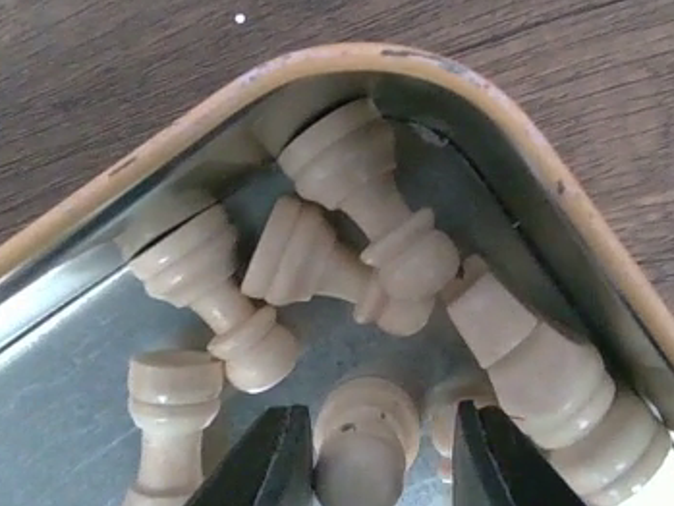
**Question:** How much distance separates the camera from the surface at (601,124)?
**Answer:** 12.2 cm.

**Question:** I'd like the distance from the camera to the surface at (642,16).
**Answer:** 12.0 cm.

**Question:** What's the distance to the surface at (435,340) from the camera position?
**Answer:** 12.1 cm.

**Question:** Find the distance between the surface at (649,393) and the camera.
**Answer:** 10.7 cm.

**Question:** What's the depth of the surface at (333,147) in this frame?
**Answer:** 9.9 cm.

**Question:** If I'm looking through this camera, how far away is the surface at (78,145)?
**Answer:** 12.9 cm.

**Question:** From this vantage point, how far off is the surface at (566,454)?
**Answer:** 10.6 cm.

